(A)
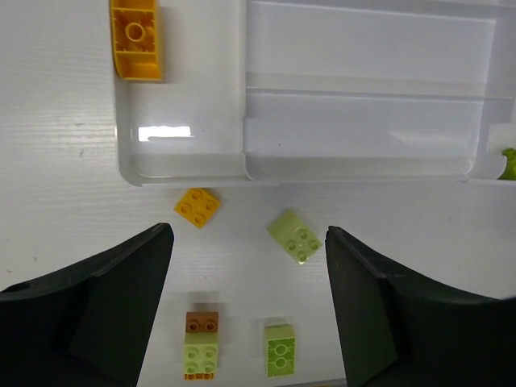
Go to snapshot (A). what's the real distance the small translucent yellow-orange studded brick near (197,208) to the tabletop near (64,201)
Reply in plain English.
The direct distance between the small translucent yellow-orange studded brick near (197,208) and the tabletop near (64,201) works out to 4.9 inches.
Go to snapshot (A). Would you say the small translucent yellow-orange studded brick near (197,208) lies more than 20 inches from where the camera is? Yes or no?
no
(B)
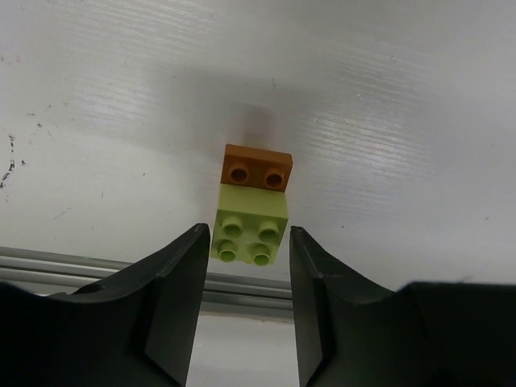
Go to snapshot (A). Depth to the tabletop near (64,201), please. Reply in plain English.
The distance between the lens and the tabletop near (64,201) is 11.5 inches.
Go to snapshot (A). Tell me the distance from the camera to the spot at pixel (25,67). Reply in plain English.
The camera depth at the spot at pixel (25,67) is 10.4 inches.
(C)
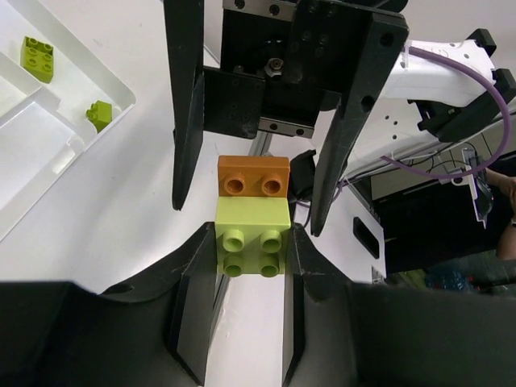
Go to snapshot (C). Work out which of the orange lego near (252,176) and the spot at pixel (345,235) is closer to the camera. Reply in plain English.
When the orange lego near (252,176) and the spot at pixel (345,235) are compared by distance to the camera, the closer is the orange lego near (252,176).
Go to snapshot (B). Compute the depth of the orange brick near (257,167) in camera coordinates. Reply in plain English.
The range from the camera to the orange brick near (257,167) is 5.6 inches.
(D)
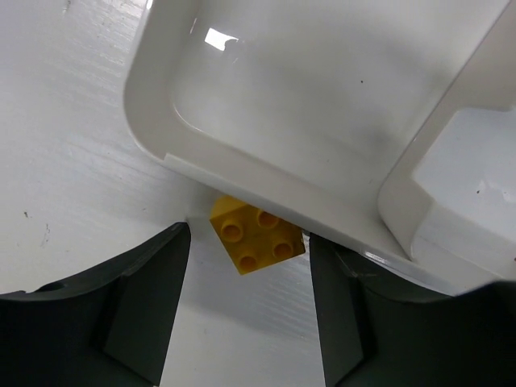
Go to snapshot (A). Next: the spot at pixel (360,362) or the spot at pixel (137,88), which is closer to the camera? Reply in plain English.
Between the spot at pixel (360,362) and the spot at pixel (137,88), the one closer to the camera is the spot at pixel (360,362).
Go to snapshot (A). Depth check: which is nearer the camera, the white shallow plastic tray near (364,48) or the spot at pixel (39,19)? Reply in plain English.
Comparing how far the white shallow plastic tray near (364,48) and the spot at pixel (39,19) are from the camera, the nearer is the spot at pixel (39,19).
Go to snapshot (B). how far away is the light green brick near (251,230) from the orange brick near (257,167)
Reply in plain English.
The actual distance between the orange brick near (257,167) and the light green brick near (251,230) is close to 1.1 inches.
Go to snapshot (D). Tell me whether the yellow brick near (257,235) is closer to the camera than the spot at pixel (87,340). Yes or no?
no
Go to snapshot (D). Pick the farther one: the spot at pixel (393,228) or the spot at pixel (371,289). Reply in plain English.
Of the spot at pixel (393,228) and the spot at pixel (371,289), the more remote from the camera is the spot at pixel (393,228).
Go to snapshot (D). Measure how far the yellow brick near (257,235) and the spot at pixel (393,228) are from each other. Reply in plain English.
Measured in 3D, the distance from the yellow brick near (257,235) to the spot at pixel (393,228) is 2.2 inches.
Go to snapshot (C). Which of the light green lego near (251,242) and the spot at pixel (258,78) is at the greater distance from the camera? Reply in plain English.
From the camera's viewpoint, the farther of the light green lego near (251,242) and the spot at pixel (258,78) is the spot at pixel (258,78).
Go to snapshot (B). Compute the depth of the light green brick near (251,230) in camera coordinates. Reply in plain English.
Along the camera's viewing axis, the light green brick near (251,230) is 5.5 inches out.
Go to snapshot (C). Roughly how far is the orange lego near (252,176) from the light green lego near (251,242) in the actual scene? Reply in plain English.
Straight-line distance, the orange lego near (252,176) to the light green lego near (251,242): 1.4 inches.
